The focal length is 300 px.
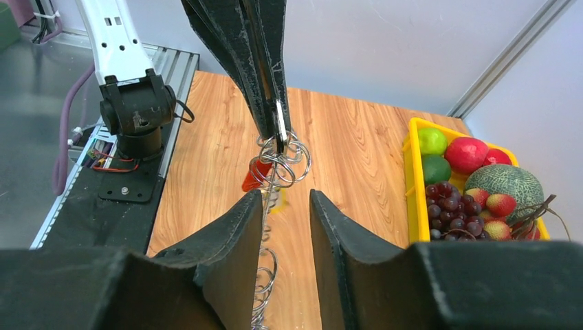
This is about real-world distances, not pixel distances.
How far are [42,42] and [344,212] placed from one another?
675mm

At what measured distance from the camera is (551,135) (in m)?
0.601

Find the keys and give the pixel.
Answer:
[258, 174]

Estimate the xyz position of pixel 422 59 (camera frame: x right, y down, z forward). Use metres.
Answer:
(0.326, -0.253, 0.714)

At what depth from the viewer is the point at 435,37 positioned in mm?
672

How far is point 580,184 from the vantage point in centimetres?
54.3

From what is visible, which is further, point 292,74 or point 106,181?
point 292,74

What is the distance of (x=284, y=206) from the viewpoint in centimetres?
48.9

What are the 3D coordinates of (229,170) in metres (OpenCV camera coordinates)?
(-0.100, 0.013, 0.506)

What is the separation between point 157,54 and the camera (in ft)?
2.148

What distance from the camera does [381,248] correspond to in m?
0.076

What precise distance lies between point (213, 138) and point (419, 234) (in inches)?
15.35

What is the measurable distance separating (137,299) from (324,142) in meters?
0.583

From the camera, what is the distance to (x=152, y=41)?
0.667 meters

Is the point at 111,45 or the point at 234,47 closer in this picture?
the point at 234,47

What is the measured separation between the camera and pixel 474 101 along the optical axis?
2.602ft

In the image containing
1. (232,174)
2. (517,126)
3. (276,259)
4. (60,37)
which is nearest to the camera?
(276,259)

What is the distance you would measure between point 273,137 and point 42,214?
0.400 metres
